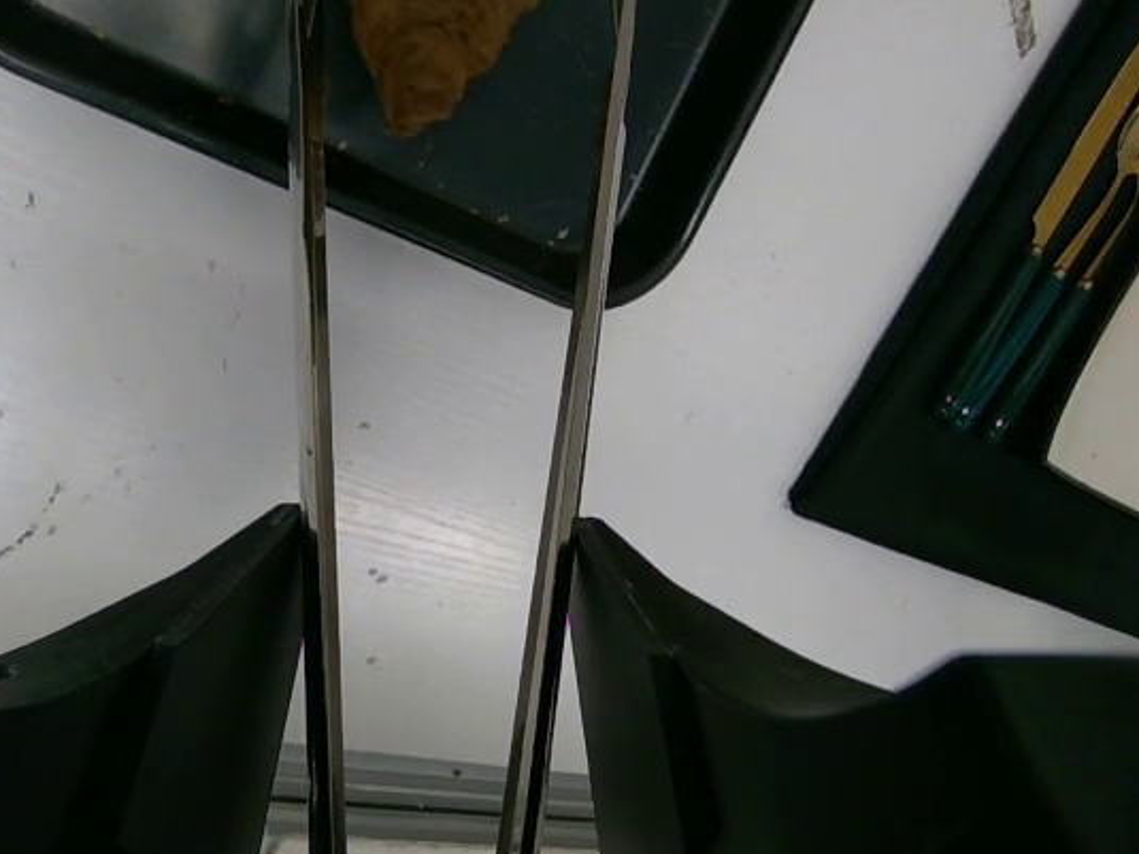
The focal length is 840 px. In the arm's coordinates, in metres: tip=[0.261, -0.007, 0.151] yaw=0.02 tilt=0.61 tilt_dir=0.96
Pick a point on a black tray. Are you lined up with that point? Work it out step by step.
Black tray: pixel (143, 15)
Going straight down, the gripper lands at: (285, 327)
Gap right in the image ≈ -0.031 m
Gap up in the image ≈ 0.090 m
Image right, in the arm's axes = (cos(yaw), sin(yaw)) = (cos(0.02), sin(0.02)) = (1.000, 0.020)
Image up, in the arm's axes = (-sin(yaw), cos(yaw)) = (-0.020, 1.000)
Move = gap right × image right + gap up × image up = -0.031 × (1.000, 0.020) + 0.090 × (-0.020, 1.000) = (-0.033, 0.089) m
New position = tip + move = (0.261, -0.007) + (-0.033, 0.089) = (0.228, 0.082) m
Distance to move = √((-0.033)² + 0.089²) = 0.095 m
Lined up (within 0.02 m)? 0.095 ≥ 0.02, so no
